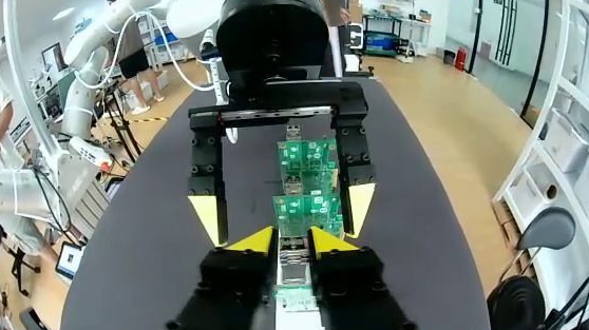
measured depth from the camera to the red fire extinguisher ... 305.4 cm
